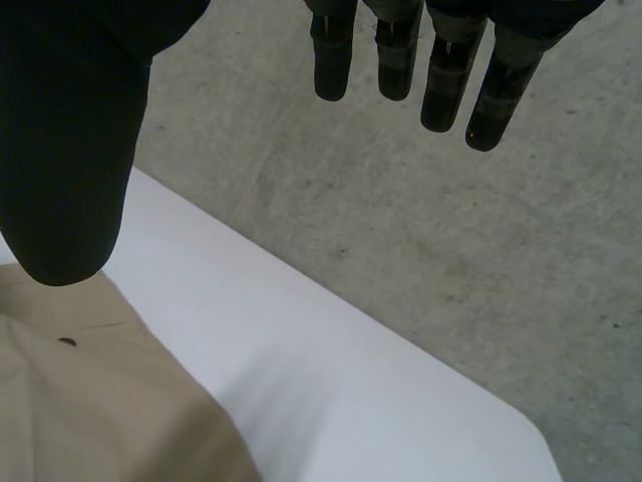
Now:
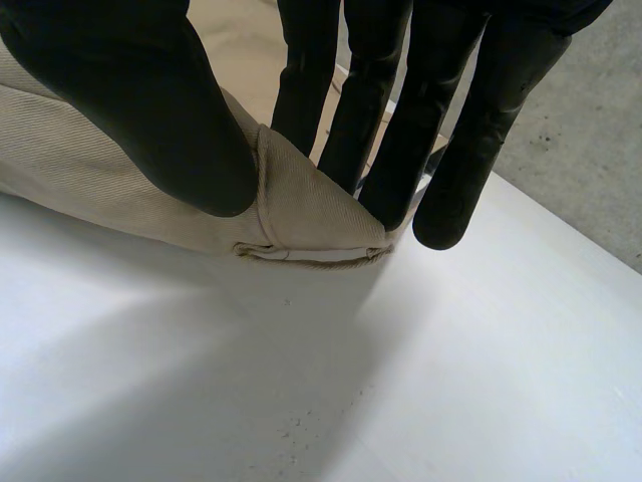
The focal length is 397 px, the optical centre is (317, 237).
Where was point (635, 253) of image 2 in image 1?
[412, 331]
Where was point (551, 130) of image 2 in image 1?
[343, 244]
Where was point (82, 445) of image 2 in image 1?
out of view
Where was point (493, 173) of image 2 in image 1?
[306, 280]
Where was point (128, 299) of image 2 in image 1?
out of view
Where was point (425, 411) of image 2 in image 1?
out of view
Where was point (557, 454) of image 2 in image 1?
out of view
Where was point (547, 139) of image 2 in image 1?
[342, 250]
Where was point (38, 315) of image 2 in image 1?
out of view
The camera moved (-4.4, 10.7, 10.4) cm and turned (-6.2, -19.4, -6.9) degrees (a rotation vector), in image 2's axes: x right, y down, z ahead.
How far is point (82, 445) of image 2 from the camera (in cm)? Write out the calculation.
In image 1: out of view, so can't triangulate
Depth by eye ~ 16.5 cm
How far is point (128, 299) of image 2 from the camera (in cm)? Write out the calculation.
In image 1: out of view, so can't triangulate
Depth by eye ~ 21.5 cm
